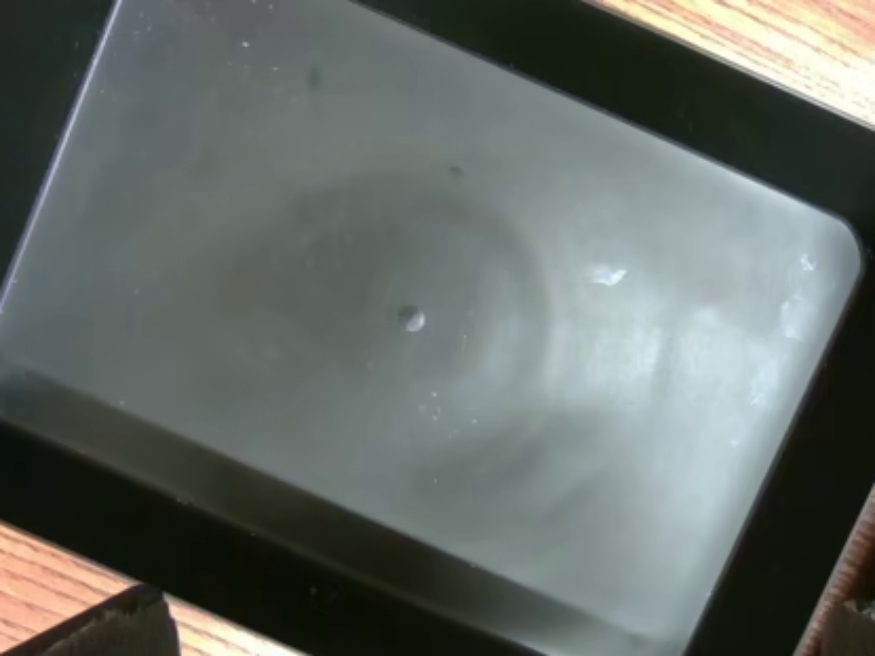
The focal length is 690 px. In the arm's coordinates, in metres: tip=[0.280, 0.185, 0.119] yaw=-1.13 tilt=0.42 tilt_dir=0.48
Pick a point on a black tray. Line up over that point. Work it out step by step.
Black tray: pixel (298, 587)
Where the gripper would land: (502, 470)
Error right in the image ≈ -0.062 m
Error up in the image ≈ -0.035 m
Image right, in the arm's axes = (cos(yaw), sin(yaw)) = (cos(-1.13), sin(-1.13)) = (0.427, -0.904)
Image up, in the arm's axes = (-sin(yaw), cos(yaw)) = (0.904, 0.427)
Move = error right * image right + error up * image up = -0.062 * (0.427, -0.904) + (-0.035) * (0.904, 0.427) = (-0.058, 0.041) m
Target = tip + move = (0.280, 0.185) + (-0.058, 0.041) = (0.222, 0.226) m
Distance to move = sqrt((-0.058)^2 + 0.041^2) = 0.071 m
Lined up already (within 0.02 m)? 0.071 >= 0.02, so no
